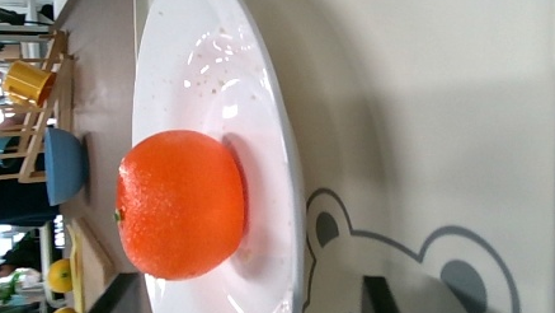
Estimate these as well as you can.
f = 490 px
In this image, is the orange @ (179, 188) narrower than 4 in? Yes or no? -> Yes
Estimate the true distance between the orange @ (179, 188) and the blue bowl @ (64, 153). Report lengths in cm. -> Roughly 66.9 cm
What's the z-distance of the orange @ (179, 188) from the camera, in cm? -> Roughly 22.9 cm
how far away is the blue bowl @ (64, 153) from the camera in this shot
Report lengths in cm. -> Roughly 81.5 cm
